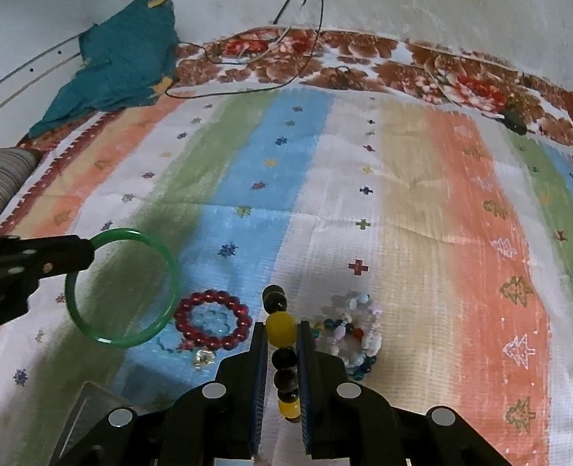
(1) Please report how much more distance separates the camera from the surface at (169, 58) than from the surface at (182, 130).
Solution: roughly 10.0 in
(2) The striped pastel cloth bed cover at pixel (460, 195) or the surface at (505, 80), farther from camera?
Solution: the surface at (505, 80)
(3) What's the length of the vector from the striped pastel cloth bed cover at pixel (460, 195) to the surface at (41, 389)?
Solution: roughly 22.6 in
